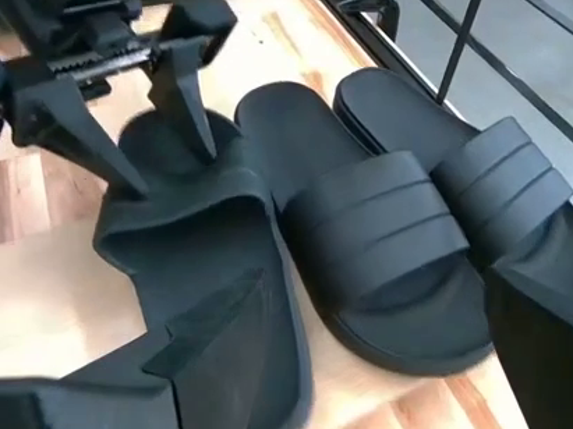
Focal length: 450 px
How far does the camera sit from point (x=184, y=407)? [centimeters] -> The range from the camera to point (x=184, y=407) is 6 centimeters.
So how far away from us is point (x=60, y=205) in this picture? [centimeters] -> The depth of point (x=60, y=205) is 39 centimeters.
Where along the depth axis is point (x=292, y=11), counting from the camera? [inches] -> In camera coordinates, point (x=292, y=11) has a depth of 23 inches.
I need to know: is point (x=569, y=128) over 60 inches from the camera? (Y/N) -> Y
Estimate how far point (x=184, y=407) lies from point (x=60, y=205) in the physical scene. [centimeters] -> Measured point to point, point (x=60, y=205) and point (x=184, y=407) are 37 centimeters apart.
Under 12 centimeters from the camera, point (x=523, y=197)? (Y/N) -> N
